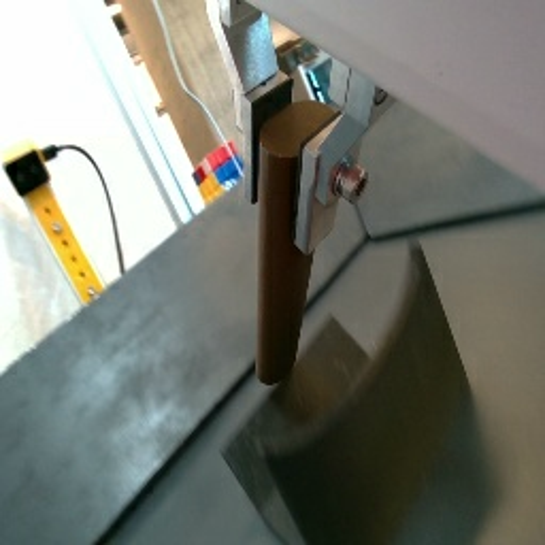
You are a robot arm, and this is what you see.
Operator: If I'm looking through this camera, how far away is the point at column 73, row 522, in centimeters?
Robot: 30.3 centimeters
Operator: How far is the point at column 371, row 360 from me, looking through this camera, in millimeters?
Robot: 163 millimeters
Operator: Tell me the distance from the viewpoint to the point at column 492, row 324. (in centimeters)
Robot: 22.0 centimeters
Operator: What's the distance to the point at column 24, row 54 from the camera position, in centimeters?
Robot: 49.1 centimeters
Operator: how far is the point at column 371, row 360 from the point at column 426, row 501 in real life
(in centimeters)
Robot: 5.9 centimeters
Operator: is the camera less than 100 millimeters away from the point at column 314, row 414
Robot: No
